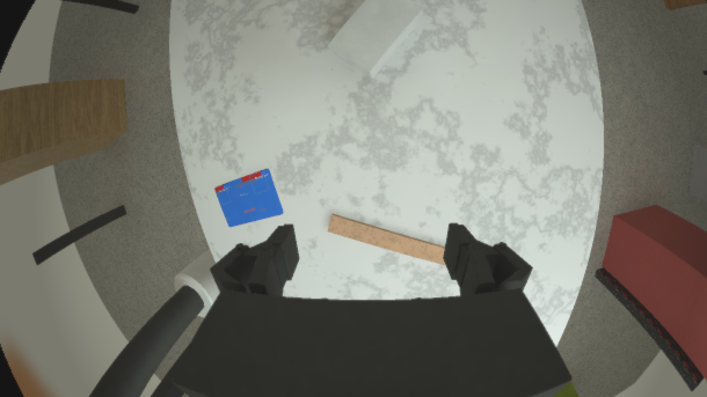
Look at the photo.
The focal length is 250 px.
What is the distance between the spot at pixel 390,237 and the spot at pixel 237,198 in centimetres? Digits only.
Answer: 18.3
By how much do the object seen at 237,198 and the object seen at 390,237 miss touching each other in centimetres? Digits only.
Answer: 5.4
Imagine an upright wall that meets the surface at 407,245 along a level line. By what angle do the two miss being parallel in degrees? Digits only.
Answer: 90
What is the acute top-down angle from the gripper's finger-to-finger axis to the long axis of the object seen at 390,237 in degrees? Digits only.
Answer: 16
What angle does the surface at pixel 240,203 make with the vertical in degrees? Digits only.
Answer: 90
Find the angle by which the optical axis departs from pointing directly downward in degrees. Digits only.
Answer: 19
